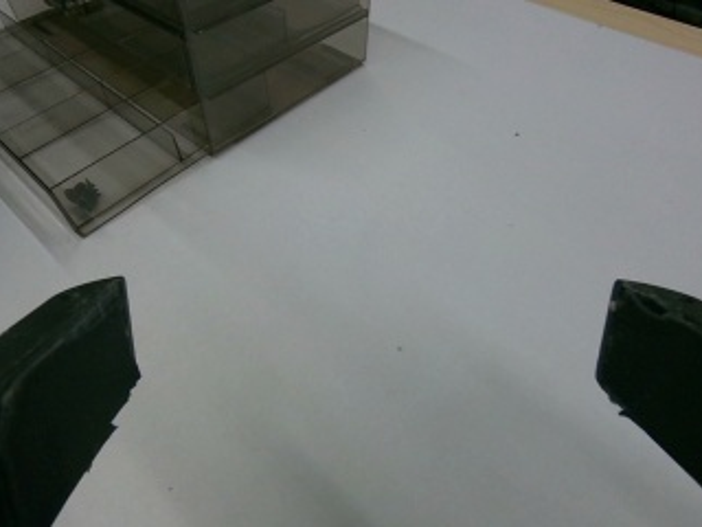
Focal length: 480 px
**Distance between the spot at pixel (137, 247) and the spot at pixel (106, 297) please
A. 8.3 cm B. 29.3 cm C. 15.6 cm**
C.

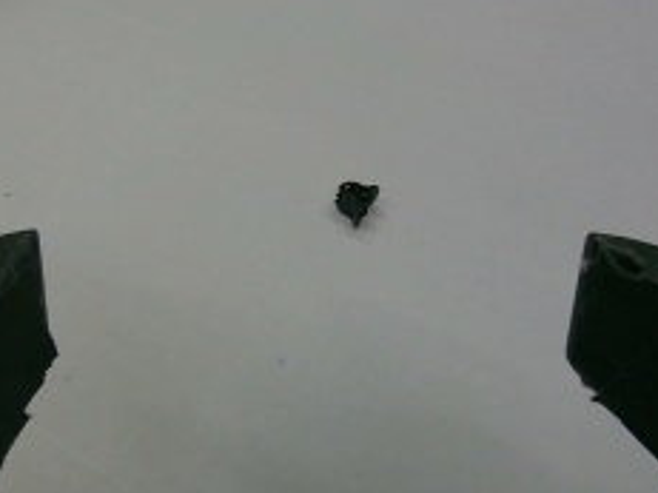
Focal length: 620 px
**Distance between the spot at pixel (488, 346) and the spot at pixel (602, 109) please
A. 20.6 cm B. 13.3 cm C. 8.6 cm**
B.

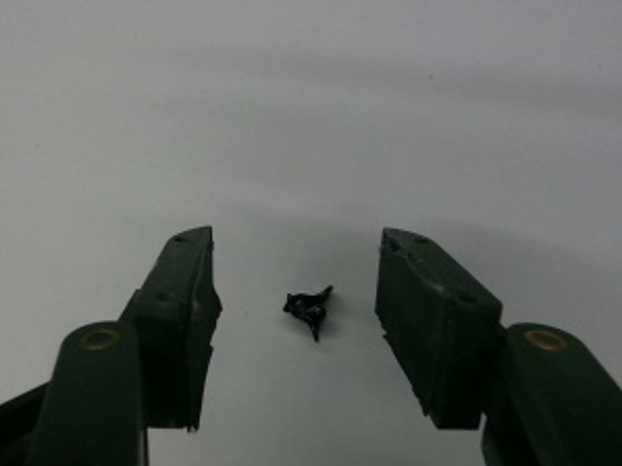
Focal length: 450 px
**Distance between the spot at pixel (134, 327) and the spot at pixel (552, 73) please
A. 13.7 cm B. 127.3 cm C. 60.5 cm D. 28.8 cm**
A.

